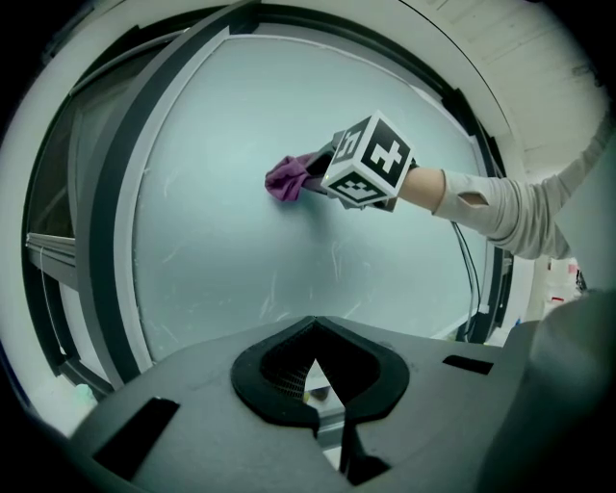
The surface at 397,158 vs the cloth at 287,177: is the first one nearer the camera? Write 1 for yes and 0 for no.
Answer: 1
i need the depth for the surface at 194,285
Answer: 24.9 cm
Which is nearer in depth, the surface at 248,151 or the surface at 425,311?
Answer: the surface at 248,151
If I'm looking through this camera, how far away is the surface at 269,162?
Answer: 28.1 cm
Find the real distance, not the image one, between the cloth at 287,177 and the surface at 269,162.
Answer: 7.7 cm
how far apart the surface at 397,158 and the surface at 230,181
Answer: 29.2 cm
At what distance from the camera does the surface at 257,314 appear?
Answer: 28.0 cm
